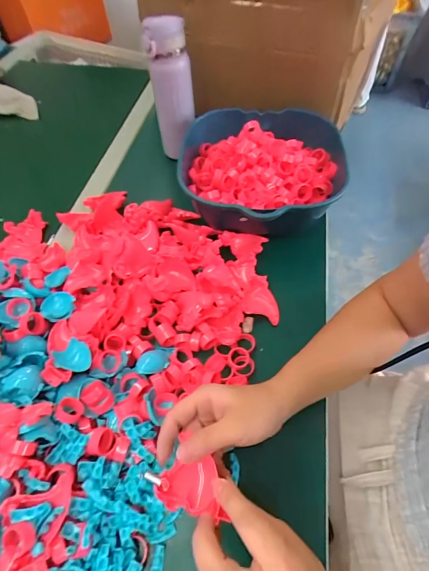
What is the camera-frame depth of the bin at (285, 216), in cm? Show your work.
Edge pixels: (177, 172), (348, 172)
Real span parallel to the image plane ≈ 27.9 cm
Apparent span = 348 − 177 = 171 px
Focal length ≈ 330 px
Depth = focal length × real span / apparent span = 330 × 27.9 / 171 = 53.8 cm
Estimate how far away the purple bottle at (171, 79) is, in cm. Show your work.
Edge pixels: (155, 16), (176, 160)
Real span parallel to the image plane ≈ 25.1 cm
Apparent span = √((176 − 155)² + (160 − 16)²) = 146 px
Depth = focal length × real span / apparent span = 330 × 25.1 / 146 = 56.7 cm
